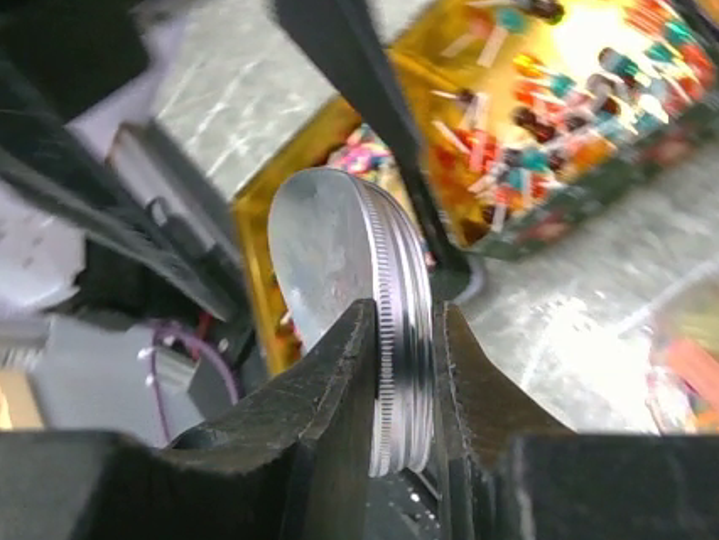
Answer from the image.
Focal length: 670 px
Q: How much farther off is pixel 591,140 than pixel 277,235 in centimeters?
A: 19 cm.
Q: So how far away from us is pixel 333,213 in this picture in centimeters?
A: 16 cm.
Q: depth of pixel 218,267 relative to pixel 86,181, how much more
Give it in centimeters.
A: 49 cm.
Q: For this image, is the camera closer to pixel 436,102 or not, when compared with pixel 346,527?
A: No.
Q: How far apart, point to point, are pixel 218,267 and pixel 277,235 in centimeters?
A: 48 cm.
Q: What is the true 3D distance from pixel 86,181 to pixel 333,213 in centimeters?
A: 6 cm.
